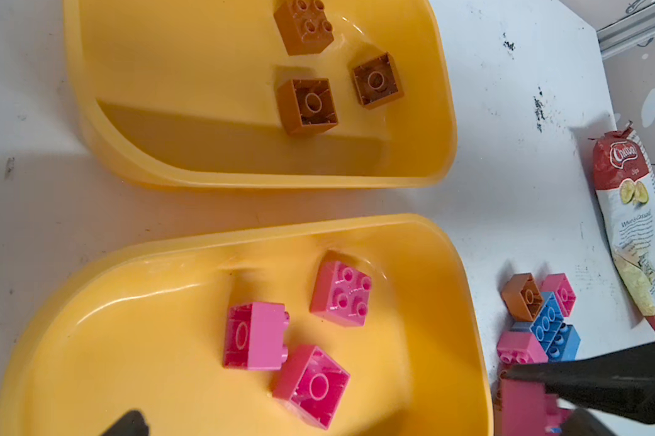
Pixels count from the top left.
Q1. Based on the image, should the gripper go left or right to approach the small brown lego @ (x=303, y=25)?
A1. left

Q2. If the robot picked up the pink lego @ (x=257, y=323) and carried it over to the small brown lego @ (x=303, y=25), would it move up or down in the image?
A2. up

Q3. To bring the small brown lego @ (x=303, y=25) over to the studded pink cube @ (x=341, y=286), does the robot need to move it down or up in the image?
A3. down

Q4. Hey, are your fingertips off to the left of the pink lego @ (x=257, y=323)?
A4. No

